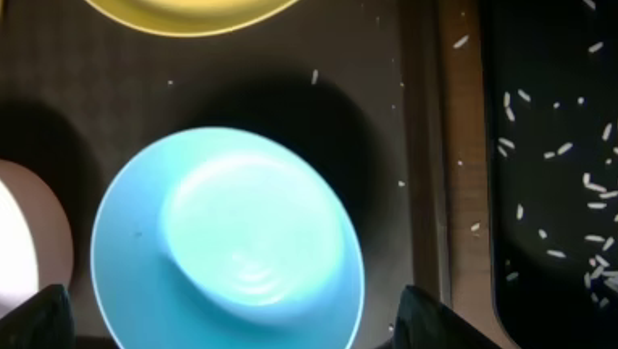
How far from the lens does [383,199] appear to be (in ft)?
0.808

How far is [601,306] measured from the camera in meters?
0.236

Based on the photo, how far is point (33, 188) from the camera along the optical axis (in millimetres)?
257

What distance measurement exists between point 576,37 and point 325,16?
0.102 meters

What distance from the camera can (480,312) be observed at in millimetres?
245

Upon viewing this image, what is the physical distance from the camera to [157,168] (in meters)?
0.232

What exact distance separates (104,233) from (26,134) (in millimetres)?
100

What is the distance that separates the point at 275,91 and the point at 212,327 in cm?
12.0

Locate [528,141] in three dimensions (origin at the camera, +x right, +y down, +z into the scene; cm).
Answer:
(9.0, -1.4, 23.4)

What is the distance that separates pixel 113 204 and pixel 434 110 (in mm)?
147

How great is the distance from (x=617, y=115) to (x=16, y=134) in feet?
0.966

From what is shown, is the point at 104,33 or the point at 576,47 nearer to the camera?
the point at 576,47

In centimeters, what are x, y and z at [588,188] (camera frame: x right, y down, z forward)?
(11.2, 0.5, 23.2)

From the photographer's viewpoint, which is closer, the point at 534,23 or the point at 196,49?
the point at 534,23

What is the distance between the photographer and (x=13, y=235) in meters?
0.285

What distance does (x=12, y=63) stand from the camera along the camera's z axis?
0.276 meters

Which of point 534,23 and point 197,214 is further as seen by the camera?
point 197,214

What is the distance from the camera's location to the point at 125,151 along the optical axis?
268 mm

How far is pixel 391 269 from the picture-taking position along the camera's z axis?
249 millimetres

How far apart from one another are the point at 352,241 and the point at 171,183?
0.310ft

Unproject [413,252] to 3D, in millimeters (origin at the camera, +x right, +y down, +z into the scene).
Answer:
(46, 35, 247)
